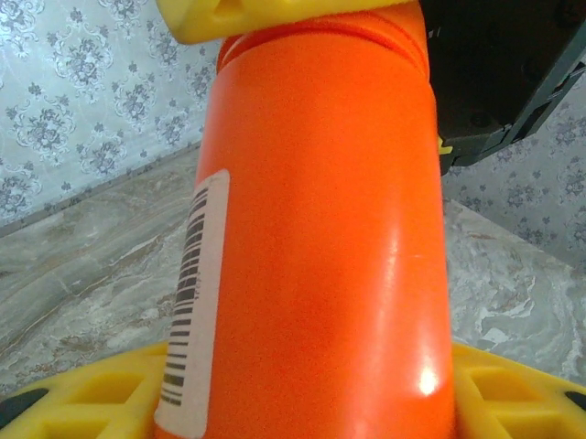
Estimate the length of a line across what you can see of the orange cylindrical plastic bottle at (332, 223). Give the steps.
Actual span ~ 3.8 cm
Endpoints: (226, 226), (441, 220)
Apparent span = sqrt((441 - 226)**2 + (226 - 220)**2) = 215 px
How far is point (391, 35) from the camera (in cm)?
6.6
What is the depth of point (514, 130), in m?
0.111
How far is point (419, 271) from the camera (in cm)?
5.8
